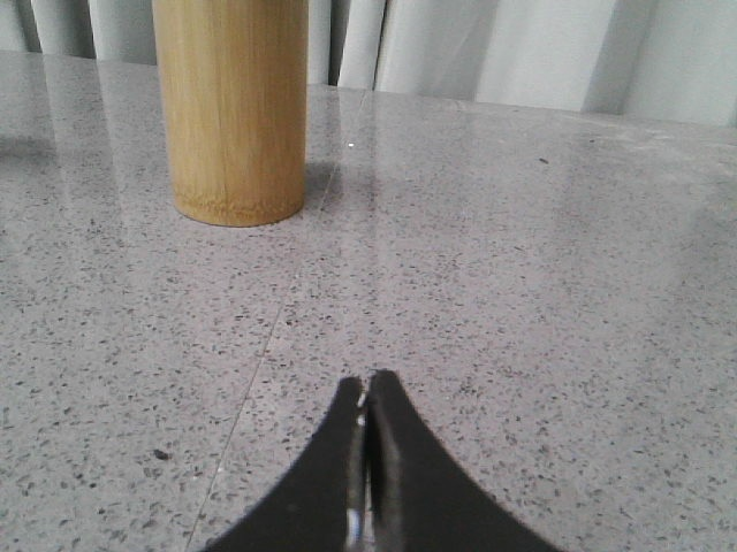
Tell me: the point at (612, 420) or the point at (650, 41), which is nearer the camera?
the point at (612, 420)
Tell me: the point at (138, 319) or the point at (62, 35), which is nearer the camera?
the point at (138, 319)
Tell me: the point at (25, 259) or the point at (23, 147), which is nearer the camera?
the point at (25, 259)
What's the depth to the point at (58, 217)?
About 315 millimetres from the camera.
